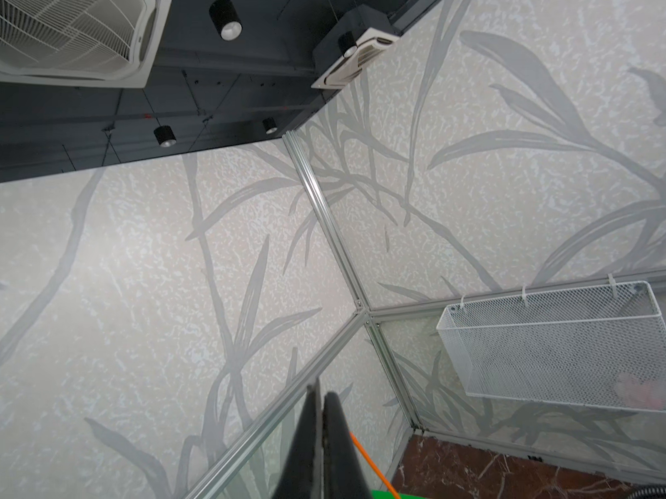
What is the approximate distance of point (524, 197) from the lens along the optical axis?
0.569 meters

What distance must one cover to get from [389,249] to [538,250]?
0.329 meters

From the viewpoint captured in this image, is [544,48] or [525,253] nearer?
[544,48]

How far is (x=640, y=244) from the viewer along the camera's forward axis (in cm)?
49.7

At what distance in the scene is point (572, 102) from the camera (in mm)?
484

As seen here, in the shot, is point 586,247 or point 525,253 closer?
point 586,247

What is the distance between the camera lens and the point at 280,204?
2.500 feet

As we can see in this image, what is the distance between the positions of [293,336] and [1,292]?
20.22 inches

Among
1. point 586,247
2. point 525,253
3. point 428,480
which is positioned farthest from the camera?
point 428,480

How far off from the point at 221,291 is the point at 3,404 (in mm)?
329

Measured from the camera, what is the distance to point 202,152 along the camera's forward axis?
2.057 feet

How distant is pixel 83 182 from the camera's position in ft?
1.510

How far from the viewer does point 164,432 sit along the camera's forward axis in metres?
0.474

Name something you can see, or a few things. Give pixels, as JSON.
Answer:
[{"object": "orange cable", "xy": [371, 462]}]

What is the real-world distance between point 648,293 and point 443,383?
1.671 feet

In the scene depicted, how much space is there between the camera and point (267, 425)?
0.568 m

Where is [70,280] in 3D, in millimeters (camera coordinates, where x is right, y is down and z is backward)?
(-413, 46, -426)

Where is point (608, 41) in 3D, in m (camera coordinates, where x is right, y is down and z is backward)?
(0.418, -0.296, -0.439)
